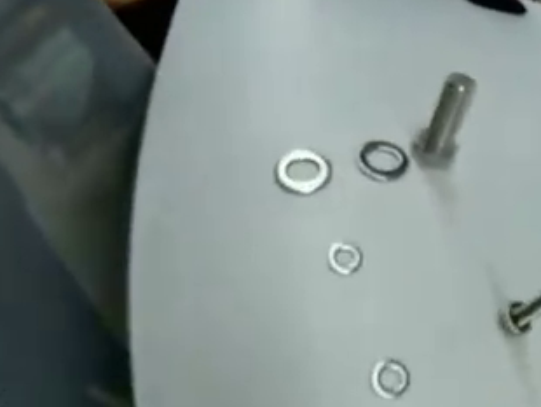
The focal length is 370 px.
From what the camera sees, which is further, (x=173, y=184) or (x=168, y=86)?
(x=168, y=86)

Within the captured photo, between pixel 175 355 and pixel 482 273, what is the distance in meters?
0.176

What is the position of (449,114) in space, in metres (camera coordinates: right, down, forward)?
(0.105, -0.059, 0.204)

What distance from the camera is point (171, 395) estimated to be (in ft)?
0.524

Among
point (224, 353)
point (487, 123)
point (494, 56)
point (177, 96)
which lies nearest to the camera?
point (224, 353)

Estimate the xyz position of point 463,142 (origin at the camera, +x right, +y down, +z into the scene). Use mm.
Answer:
(142, -52, 251)

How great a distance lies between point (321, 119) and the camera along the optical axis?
27.0cm

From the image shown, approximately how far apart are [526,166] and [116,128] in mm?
339

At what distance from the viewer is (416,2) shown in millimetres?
432

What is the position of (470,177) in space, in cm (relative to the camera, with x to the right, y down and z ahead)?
(13.5, -2.3, 22.9)

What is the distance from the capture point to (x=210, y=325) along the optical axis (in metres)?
0.180

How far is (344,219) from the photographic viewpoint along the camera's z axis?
0.213 metres

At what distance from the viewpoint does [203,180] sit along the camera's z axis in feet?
0.790

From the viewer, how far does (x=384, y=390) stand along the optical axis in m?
0.152

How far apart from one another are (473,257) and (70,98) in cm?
32.1

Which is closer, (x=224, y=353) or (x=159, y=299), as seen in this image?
(x=224, y=353)

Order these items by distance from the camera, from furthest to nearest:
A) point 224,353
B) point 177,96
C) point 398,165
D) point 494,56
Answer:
point 494,56 > point 177,96 > point 398,165 > point 224,353

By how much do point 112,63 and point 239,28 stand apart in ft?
0.469

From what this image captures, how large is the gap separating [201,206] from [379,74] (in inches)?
7.74

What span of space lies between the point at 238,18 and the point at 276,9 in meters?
0.047

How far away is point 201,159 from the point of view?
253mm

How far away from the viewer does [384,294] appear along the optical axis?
182 millimetres

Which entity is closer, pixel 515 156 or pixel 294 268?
pixel 294 268
